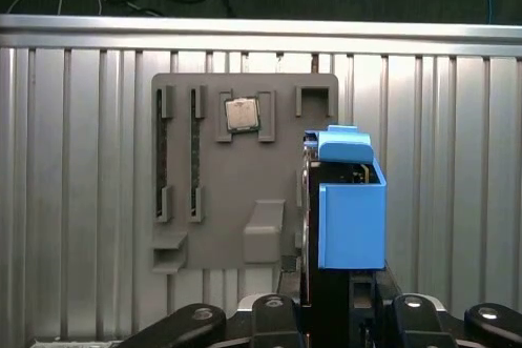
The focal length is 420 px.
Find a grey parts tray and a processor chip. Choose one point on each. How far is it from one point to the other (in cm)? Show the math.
Grey parts tray: pixel (227, 172), depth ≈ 46.2 cm
Processor chip: pixel (242, 109), depth ≈ 45.2 cm
Offset across the image ≈ 7.2 cm
Depth offset = 46.2 - 45.2 = 1.0 cm
Straight-line distance = sqrt(offset across the image^2 + depth offset^2) = sqrt(7.2^2 + 1.0^2) = 7.3 cm
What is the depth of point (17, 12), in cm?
130.8
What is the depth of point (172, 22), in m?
0.470
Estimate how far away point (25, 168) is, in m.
0.464
